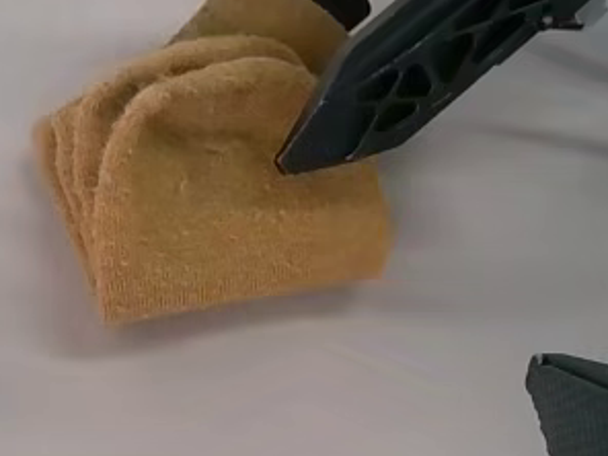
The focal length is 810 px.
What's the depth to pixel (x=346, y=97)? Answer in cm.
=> 19.8cm
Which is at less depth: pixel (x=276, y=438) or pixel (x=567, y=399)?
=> pixel (x=567, y=399)
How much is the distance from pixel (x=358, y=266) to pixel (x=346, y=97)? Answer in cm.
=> 4.4cm
